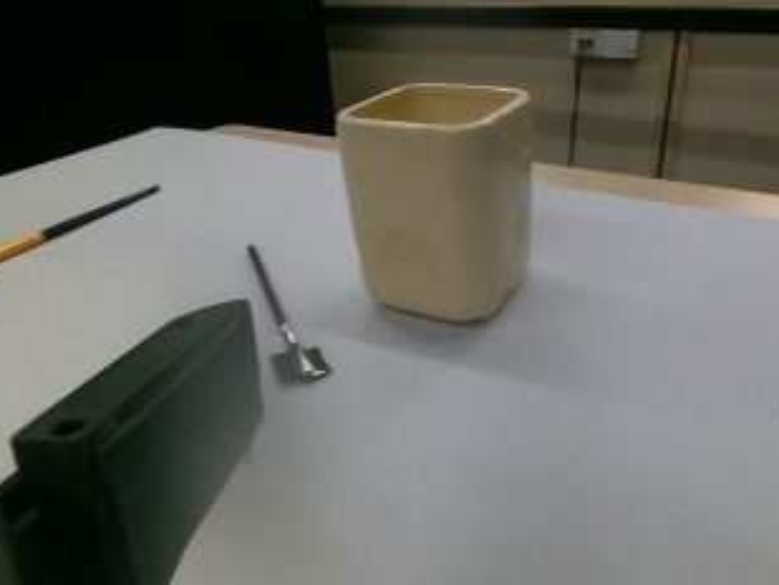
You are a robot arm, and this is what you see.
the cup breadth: 0.096m
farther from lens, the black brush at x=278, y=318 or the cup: The black brush
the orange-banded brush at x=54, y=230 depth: 0.420m
